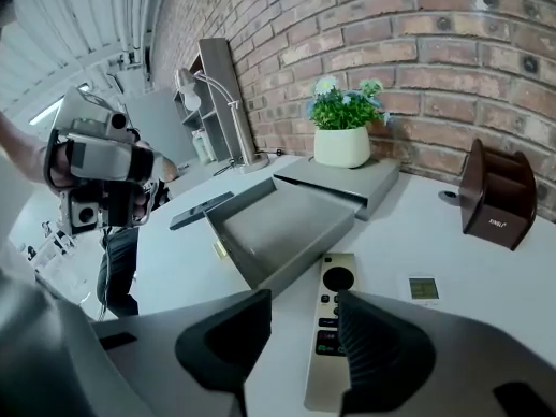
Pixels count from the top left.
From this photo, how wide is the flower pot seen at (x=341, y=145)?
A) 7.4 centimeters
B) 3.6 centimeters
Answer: A
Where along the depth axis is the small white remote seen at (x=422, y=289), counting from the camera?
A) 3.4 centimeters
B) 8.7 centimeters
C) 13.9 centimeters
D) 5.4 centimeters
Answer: C
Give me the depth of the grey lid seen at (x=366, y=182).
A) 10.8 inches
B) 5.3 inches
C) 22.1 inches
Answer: A
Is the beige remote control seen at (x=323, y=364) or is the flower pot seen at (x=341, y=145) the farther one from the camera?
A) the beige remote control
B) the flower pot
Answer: B
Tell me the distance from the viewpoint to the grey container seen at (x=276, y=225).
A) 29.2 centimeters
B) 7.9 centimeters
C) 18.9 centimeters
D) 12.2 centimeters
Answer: A
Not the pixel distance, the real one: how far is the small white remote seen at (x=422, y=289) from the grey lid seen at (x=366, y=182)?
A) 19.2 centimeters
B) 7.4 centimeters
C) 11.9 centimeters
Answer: A
